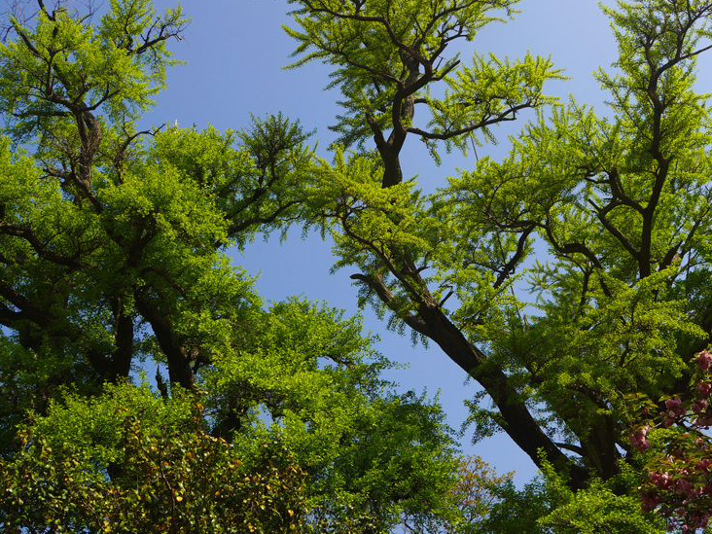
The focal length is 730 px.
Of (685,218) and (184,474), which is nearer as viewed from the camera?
(184,474)

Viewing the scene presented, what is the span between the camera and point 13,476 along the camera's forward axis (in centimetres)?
734

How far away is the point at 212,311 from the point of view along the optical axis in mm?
16881

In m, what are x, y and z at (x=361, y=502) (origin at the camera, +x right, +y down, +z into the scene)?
(0.11, 4.09, 12.72)

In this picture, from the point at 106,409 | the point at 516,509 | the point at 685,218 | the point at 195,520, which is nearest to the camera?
the point at 195,520

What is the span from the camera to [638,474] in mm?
9424

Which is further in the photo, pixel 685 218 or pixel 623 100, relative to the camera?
pixel 685 218

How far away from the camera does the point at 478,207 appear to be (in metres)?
14.8

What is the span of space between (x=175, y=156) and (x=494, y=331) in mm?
10362

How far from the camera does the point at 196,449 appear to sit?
7.05 meters

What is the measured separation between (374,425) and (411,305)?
252 cm

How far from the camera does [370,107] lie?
17.5 metres

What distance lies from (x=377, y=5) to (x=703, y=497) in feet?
39.2

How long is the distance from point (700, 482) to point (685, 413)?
1.17 meters

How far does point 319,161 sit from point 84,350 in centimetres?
769

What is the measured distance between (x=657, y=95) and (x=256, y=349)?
983cm

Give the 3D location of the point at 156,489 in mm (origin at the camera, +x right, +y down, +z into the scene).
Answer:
(-1775, 1989, 6687)

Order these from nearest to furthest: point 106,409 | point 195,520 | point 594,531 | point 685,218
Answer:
point 195,520, point 594,531, point 106,409, point 685,218

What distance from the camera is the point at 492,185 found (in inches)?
572

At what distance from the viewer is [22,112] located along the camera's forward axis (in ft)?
64.4

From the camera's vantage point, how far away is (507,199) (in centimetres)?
1449

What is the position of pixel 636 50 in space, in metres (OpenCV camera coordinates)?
(5.23, -4.04, 13.09)

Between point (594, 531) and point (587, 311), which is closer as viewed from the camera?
point (594, 531)
